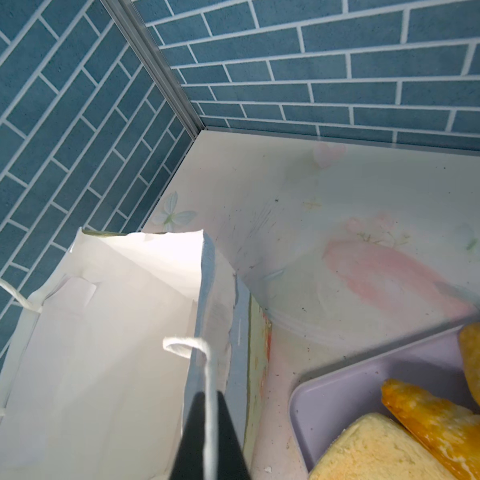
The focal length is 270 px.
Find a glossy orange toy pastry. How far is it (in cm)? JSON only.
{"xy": [461, 437], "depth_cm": 21.6}
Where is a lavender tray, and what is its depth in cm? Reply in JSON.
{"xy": [333, 399], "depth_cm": 31.8}
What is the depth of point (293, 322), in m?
0.378
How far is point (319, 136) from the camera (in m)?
0.498
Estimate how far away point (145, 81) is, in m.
0.577
